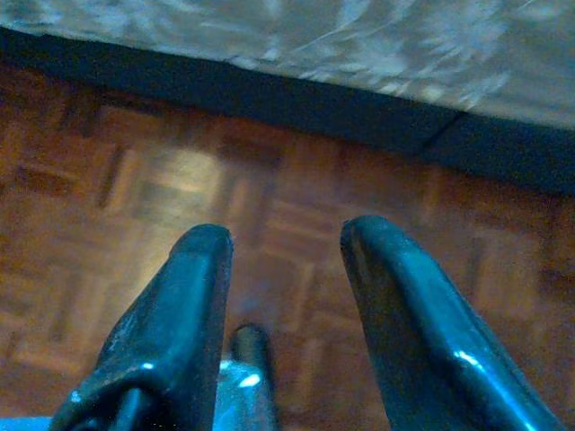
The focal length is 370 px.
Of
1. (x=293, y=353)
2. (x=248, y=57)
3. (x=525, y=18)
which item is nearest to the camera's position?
(x=525, y=18)

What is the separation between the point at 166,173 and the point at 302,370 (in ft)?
1.50

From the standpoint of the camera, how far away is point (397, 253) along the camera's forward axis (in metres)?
0.07

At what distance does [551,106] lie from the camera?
0.50 metres

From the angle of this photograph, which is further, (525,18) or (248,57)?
(248,57)

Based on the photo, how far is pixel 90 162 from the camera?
2.366 ft

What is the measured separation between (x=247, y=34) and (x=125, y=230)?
429 millimetres

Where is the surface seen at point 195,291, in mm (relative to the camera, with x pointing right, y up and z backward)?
(-16, -14, -65)

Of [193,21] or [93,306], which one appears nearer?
[193,21]

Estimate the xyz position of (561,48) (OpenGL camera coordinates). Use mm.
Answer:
(311, 186, -413)

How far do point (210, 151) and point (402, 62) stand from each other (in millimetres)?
392

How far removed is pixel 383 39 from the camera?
0.46 metres

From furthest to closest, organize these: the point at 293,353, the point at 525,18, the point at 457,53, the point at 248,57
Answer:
the point at 293,353
the point at 248,57
the point at 457,53
the point at 525,18

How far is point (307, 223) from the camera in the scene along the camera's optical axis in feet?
2.31

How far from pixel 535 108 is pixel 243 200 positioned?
493 millimetres

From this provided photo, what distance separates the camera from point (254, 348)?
0.66m

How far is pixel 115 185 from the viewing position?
0.71 m

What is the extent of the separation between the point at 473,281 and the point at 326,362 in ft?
1.08

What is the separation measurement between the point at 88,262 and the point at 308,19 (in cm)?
57.9

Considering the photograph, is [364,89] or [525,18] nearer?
[525,18]

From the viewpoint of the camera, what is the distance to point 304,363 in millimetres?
680

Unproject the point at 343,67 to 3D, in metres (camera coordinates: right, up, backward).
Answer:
(0.081, 0.208, -0.522)

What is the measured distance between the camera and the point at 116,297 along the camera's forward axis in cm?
68.4
